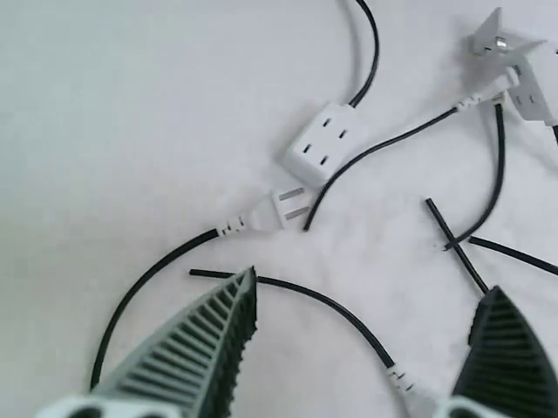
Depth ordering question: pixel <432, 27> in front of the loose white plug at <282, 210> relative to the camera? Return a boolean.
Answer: False
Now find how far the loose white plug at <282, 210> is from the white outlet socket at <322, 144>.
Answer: 48 mm.
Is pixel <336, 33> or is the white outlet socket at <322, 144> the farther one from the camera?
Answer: Pixel <336, 33>.
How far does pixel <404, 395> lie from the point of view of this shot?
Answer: 215 mm.
